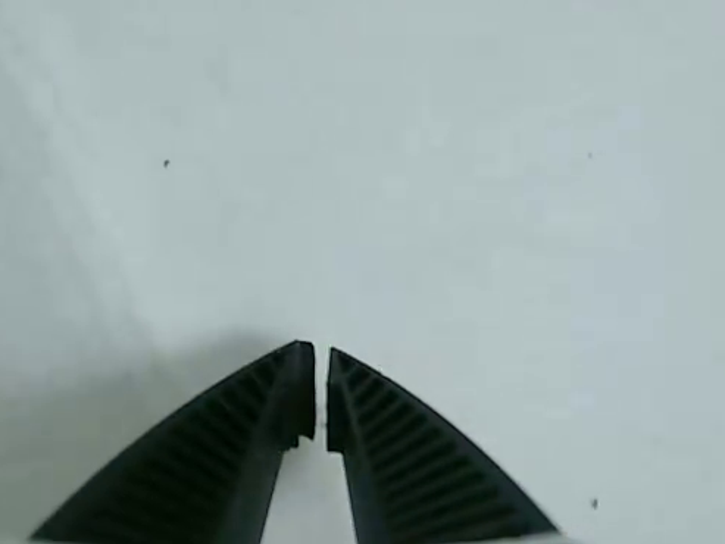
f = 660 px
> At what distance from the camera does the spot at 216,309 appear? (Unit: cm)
13.2 cm
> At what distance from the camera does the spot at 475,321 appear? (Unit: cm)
14.1 cm
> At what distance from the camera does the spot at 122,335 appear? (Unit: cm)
12.9 cm
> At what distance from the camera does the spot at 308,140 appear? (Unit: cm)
13.5 cm
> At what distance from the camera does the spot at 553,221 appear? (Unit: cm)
14.4 cm
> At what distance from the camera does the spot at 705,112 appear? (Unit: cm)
15.0 cm
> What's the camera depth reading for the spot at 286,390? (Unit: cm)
11.7 cm
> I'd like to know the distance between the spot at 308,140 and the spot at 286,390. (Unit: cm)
5.1 cm
